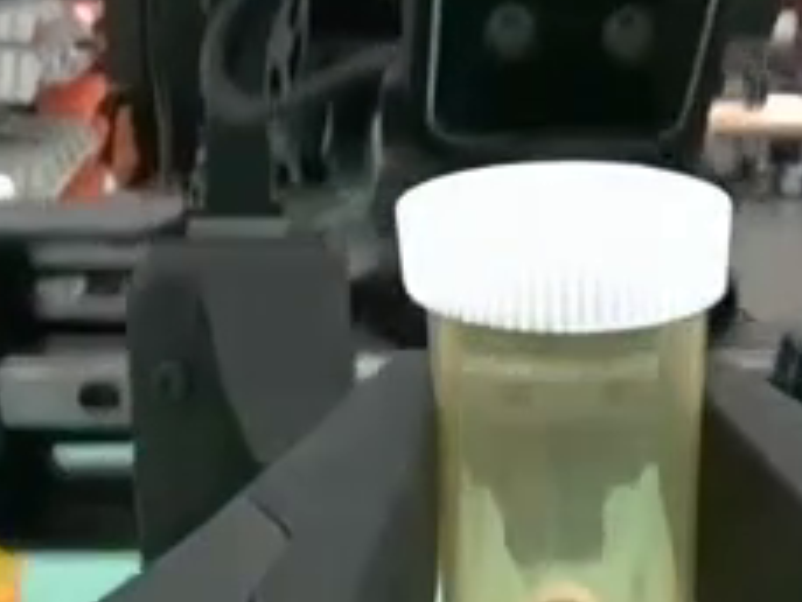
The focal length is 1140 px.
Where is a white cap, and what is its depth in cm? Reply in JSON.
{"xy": [555, 246], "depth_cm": 8.3}
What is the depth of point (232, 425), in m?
0.143
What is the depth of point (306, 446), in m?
0.083
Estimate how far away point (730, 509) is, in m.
0.086
